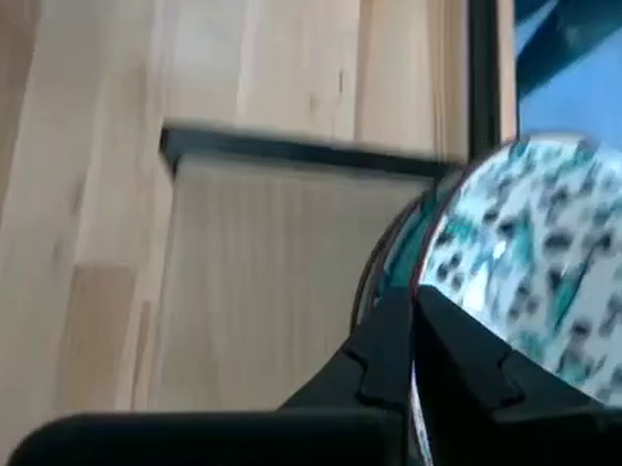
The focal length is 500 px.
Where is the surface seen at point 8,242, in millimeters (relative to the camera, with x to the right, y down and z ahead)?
(-185, 5, 326)

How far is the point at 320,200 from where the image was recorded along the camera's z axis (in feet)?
0.698

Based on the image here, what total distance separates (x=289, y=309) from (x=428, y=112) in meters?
0.246

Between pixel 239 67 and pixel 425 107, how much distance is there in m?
0.147

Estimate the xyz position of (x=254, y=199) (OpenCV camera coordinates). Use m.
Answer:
(-0.023, -0.014, 0.208)

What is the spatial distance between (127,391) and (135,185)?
0.433 ft

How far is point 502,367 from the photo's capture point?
65 mm

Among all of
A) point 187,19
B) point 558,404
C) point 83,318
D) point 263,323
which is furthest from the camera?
point 187,19

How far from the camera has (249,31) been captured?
373mm

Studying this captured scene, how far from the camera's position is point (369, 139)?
1.231 ft

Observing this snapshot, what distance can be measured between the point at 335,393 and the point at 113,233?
30.6 cm

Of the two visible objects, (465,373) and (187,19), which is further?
(187,19)

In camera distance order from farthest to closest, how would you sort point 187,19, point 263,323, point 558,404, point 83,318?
point 187,19
point 83,318
point 263,323
point 558,404

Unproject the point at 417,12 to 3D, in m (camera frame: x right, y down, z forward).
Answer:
(0.089, -0.183, 0.398)

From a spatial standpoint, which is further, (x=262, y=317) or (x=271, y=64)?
(x=271, y=64)

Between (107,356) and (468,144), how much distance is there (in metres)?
0.297

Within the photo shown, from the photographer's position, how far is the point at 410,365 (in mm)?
68

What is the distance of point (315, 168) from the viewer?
0.214 metres

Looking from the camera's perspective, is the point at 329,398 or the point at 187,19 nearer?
the point at 329,398

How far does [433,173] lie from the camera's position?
22.4cm

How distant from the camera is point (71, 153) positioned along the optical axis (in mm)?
340

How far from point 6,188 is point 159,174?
0.090 metres

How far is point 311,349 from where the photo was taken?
202 millimetres
